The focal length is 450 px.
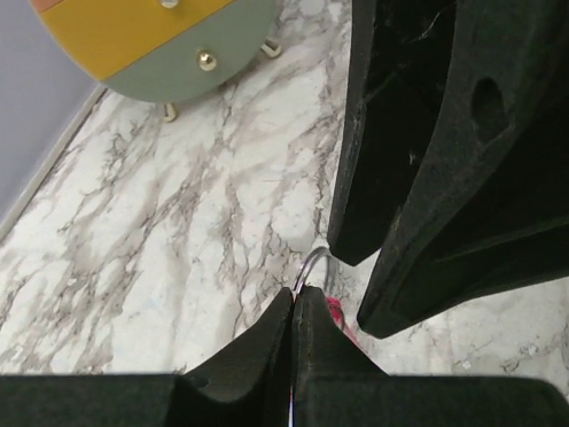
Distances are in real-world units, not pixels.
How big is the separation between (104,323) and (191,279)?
0.097 meters

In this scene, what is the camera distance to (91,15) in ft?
1.485

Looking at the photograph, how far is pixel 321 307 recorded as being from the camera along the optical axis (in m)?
0.121

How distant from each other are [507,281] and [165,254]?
401 mm

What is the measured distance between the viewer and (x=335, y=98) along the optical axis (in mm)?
498

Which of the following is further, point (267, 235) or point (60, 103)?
point (60, 103)

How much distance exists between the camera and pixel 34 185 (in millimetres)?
617

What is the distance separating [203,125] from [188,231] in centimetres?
14.8

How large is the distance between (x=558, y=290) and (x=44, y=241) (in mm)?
537

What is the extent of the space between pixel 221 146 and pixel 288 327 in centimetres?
43.4

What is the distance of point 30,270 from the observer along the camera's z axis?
1.734 ft

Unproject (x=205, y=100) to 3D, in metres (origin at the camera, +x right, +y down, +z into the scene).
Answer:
(-0.097, -0.140, 0.580)

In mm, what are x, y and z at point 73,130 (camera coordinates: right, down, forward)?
(-292, -115, 655)

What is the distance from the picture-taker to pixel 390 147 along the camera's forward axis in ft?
0.385

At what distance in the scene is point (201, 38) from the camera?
0.506 m

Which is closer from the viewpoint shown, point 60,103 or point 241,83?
point 241,83

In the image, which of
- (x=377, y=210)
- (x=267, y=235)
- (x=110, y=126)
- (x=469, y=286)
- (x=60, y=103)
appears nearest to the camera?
(x=469, y=286)

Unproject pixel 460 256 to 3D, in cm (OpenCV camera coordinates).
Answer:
(4.1, 1.0, 10.1)

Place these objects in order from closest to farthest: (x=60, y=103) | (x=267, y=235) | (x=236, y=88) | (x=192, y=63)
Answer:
(x=267, y=235) → (x=192, y=63) → (x=236, y=88) → (x=60, y=103)

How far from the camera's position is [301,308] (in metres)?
0.120

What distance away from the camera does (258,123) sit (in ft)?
1.708

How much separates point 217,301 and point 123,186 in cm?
21.7

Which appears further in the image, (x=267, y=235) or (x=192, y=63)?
(x=192, y=63)
